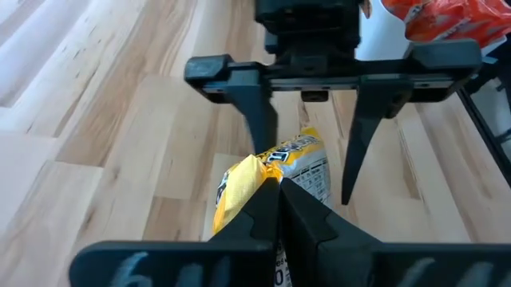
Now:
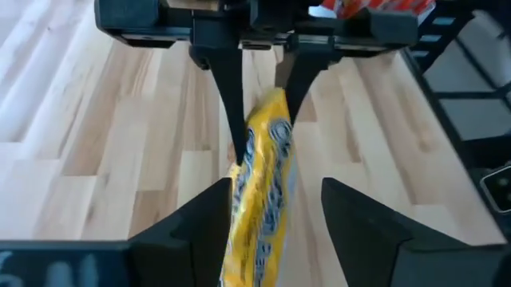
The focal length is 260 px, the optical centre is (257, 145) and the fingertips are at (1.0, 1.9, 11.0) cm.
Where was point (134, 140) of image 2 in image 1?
[156, 130]
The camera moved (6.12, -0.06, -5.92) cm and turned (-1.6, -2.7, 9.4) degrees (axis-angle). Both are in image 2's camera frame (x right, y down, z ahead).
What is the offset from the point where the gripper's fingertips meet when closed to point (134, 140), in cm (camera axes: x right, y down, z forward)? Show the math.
Same point in image 1: (156, 130)
Lens distortion: small
With the camera's turn undone = (156, 130) rotated by (1.6, 2.7, -9.4) degrees = (168, 139)
Shift in x = 168 - 134 = 34 px
Pixels from centre = 168 - 257 = -89 px
Depth = (focal length · move right - pixels from centre · move ahead) / shift = (260 · 6.12 - (-89) · (-5.92)) / 34 = (1591.2 - 526.88) / 34 = 1064.32 / 34 = 31.3 cm
Right of the camera = (x - centre x) · depth / focal length = (134 - 257) · 31.3 / 260 = -14.8 cm
Down from the camera = (y - centre y) · depth / focal length = (140 - 145) · 31.3 / 260 = -0.6 cm
From the fingertips = (right, down, depth) - fingertips = (-14.8, -0.6, 31.3) - (1.0, 1.9, 11.0) = (-15.8, -2.5, 20.3) cm
Would closing now pinch that exact spot? no
